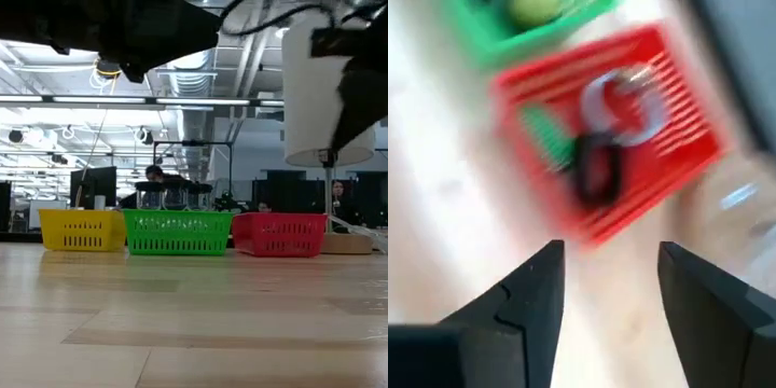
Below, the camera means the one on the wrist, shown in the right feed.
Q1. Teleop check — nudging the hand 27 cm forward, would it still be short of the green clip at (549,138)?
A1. No

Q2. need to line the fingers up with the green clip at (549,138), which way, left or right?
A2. Left

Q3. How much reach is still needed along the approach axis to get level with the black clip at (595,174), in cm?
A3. 12.8 cm

